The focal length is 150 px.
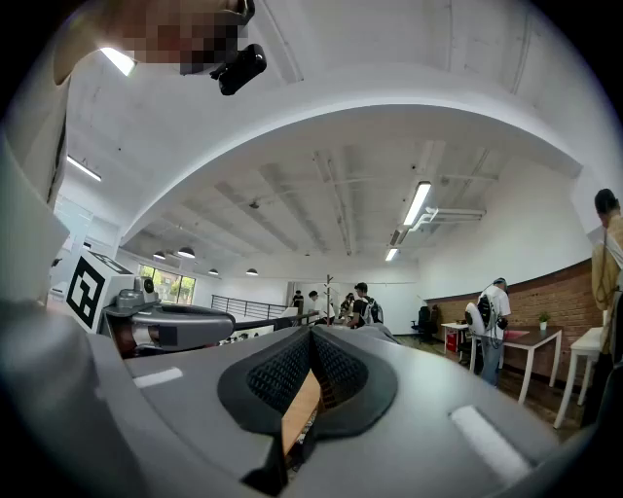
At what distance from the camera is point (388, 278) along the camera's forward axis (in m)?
5.582

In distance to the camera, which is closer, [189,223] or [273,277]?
[189,223]

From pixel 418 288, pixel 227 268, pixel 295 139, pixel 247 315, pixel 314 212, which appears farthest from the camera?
pixel 227 268

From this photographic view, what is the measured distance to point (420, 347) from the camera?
3285mm

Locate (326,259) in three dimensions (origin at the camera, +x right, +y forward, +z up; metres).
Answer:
(0.652, 6.464, -0.290)

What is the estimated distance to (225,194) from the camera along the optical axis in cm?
315.7

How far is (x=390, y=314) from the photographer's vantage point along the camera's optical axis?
16.924 ft

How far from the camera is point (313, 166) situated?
2.423 m

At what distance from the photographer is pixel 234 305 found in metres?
6.007

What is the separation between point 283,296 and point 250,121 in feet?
19.423

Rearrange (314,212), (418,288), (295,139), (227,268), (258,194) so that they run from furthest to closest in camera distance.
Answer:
1. (227,268)
2. (418,288)
3. (314,212)
4. (258,194)
5. (295,139)

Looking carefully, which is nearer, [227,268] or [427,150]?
[427,150]

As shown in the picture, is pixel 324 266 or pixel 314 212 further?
pixel 324 266

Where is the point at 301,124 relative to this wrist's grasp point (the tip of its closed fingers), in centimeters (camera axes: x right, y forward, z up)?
(-5.1, 55.3, 75.9)

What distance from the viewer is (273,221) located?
4.551 metres

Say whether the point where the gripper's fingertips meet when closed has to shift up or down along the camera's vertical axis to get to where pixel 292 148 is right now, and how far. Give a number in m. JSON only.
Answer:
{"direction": "up", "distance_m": 0.710}

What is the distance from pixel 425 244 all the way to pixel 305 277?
4.712 metres

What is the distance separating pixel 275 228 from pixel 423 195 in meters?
4.282

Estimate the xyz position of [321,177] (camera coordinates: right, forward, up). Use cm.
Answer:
(17.6, 245.2, 134.7)

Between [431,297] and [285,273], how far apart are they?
580.5 centimetres

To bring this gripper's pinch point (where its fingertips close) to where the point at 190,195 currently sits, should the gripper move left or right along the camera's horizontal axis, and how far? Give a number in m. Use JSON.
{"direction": "left", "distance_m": 1.276}

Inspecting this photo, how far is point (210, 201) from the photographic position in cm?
346.9

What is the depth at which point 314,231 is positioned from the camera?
4.873 m

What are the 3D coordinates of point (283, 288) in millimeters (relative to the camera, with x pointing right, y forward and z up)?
(-1193, 6082, -1519)

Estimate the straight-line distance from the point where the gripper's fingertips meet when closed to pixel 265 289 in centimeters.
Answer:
655.7

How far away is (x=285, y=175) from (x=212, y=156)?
6.597 feet

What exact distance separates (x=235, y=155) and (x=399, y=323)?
21.889ft
